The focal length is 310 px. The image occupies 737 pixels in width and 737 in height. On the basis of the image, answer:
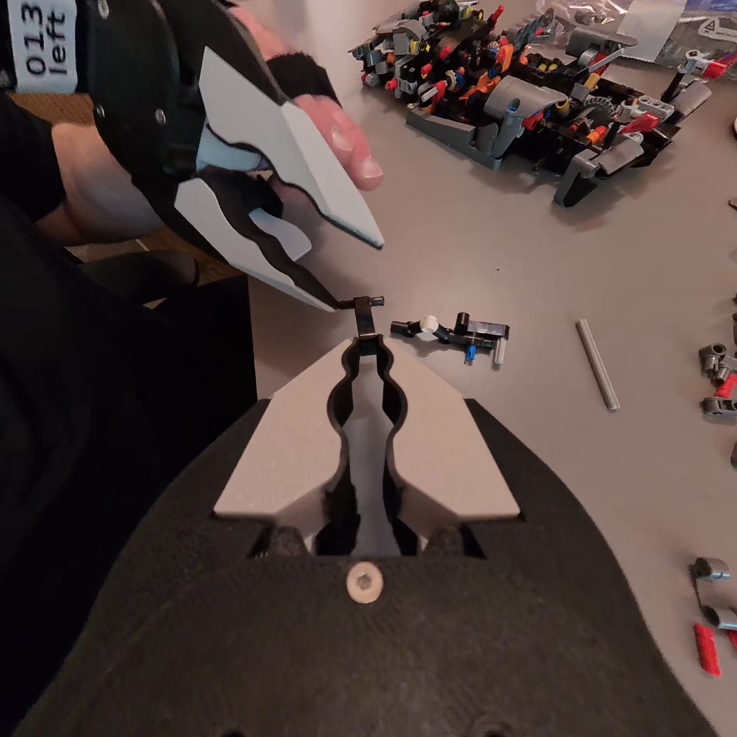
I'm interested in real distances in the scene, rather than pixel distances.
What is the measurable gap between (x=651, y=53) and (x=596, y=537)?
43.0 cm

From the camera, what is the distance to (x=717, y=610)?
12.6 centimetres

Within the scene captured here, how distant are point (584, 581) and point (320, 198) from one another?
146 millimetres

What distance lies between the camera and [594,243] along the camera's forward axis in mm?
212

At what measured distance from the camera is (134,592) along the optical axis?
5.1cm

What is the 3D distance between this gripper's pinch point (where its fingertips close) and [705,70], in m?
0.27

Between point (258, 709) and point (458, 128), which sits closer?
point (258, 709)

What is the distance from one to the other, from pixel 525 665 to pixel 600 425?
0.16m

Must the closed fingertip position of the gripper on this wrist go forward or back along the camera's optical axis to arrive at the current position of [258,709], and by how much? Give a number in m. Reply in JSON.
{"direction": "back", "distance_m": 0.115}

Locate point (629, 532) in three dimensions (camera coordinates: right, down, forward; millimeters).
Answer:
(123, 77, 146)

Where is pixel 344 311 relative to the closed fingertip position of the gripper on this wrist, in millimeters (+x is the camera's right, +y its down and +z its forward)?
(-17, -24, 58)

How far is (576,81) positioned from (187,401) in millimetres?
380

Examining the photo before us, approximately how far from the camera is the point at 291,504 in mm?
65

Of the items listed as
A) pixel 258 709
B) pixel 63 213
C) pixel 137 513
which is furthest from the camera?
pixel 63 213

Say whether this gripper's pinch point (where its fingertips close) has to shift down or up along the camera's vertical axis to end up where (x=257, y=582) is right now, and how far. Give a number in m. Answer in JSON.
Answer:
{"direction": "down", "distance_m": 0.049}

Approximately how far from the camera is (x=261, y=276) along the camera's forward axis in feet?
0.54

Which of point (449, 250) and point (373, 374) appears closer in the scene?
point (373, 374)

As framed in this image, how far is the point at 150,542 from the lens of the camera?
0.06 m

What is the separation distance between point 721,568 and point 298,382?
0.619 feet

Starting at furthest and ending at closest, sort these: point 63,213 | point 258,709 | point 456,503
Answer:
point 63,213, point 456,503, point 258,709

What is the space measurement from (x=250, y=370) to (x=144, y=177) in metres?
0.19

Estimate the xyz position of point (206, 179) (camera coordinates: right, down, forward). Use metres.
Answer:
(-0.080, -0.093, 0.153)

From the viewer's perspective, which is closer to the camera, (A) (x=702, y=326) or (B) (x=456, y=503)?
(B) (x=456, y=503)

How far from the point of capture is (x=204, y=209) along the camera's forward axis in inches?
6.24

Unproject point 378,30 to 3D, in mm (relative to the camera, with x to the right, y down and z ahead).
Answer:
(9, -303, 277)

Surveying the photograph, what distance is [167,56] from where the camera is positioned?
12.9cm

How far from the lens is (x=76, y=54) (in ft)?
0.46
